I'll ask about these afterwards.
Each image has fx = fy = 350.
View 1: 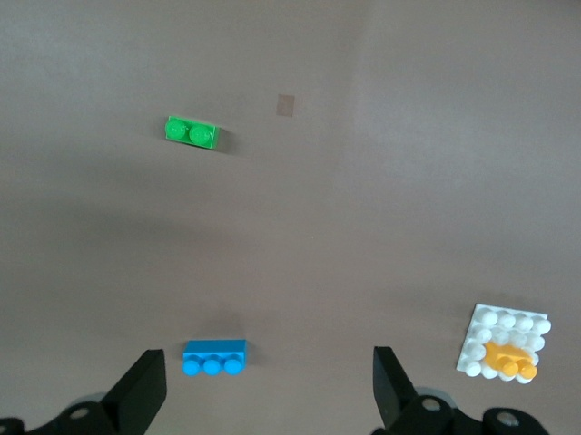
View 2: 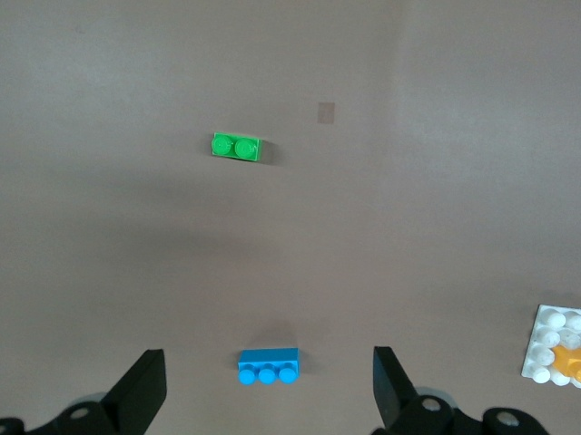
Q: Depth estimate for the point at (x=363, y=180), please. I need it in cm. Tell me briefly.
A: Estimated at 52.3 cm.
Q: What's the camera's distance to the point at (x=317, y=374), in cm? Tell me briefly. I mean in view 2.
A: About 59.3 cm.
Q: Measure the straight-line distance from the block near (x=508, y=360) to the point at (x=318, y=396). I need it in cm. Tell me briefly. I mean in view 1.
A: Best guess: 32.1 cm.
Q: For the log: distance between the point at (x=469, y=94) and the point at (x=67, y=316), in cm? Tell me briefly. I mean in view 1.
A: Around 71.0 cm, point to point.
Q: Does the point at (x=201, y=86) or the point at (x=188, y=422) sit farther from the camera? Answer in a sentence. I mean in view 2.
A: That would be the point at (x=188, y=422).
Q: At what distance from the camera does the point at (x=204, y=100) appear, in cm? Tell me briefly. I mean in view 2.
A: Roughly 51.1 cm from the viewpoint.
